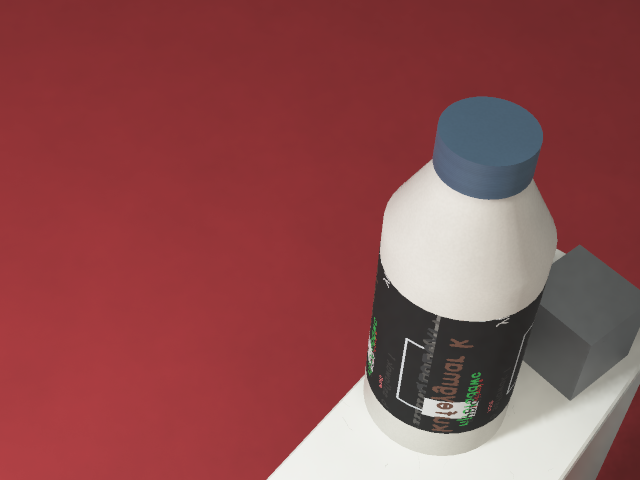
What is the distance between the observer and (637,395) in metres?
0.647

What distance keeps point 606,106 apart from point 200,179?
0.337 meters

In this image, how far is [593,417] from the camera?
38.5 cm

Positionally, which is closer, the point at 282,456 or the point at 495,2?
the point at 282,456

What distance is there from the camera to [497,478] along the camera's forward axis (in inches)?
14.42

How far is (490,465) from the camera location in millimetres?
370

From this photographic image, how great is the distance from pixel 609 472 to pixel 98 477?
299 millimetres

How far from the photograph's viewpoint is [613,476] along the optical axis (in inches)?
23.90

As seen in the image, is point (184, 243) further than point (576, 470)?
Yes

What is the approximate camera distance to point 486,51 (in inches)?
34.78

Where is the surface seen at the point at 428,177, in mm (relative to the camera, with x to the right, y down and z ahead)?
(32, -19, 306)

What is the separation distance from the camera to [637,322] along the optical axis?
386 mm

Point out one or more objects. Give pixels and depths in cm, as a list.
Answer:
- cube (582, 322): 37.1 cm

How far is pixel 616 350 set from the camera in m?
0.390

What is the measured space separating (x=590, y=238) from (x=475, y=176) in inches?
18.71

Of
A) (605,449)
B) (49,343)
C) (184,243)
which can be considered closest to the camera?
(605,449)

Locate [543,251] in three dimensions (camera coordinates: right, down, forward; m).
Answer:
(0.067, 0.003, 0.310)

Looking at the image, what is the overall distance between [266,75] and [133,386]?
319mm
